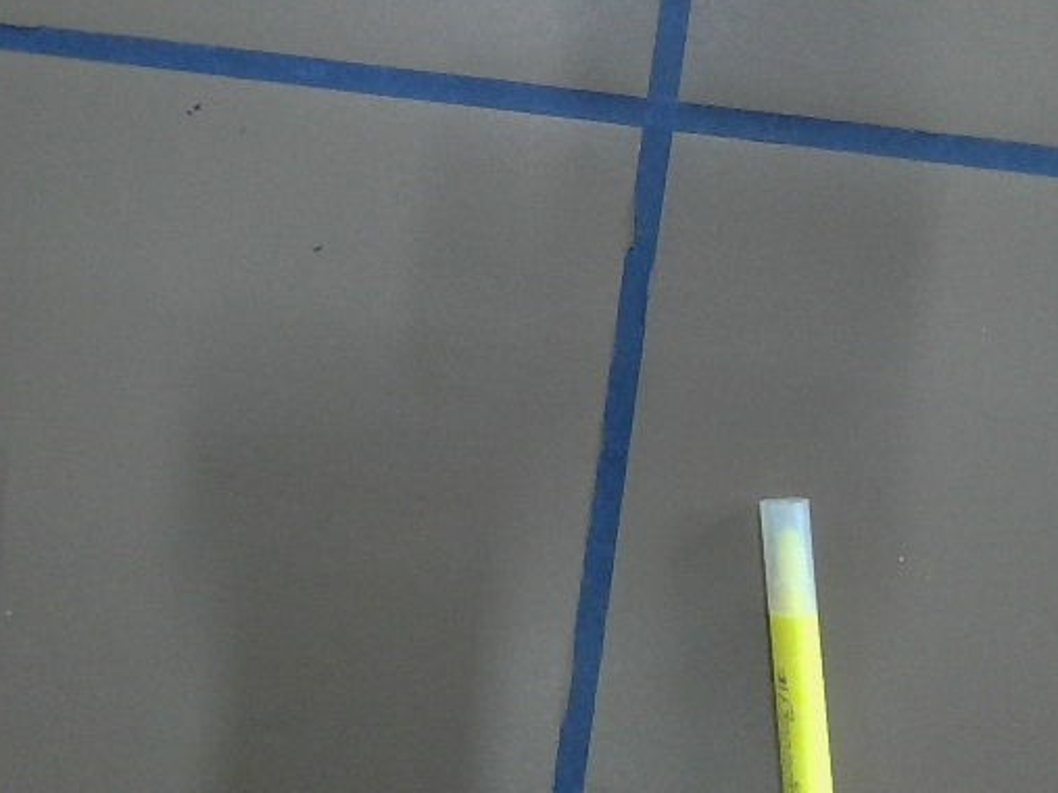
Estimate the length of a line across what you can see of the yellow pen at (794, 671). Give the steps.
Real size ≈ 1.7 cm
Opposite edges: (770, 673), (822, 669)
Size in the image = √((822 - 770)² + (673 - 669)²) = 52 px
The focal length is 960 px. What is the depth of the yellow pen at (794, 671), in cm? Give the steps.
Depth = focal length · real size / size in the image = 960 · 1.7 / 52 = 31.4 cm
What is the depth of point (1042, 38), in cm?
32.5
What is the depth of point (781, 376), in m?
0.324
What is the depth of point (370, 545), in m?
0.327
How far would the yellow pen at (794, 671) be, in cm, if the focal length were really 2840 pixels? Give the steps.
Depth = focal length · real size / size in the image = 2840 · 1.7 / 52 = 92.8 cm
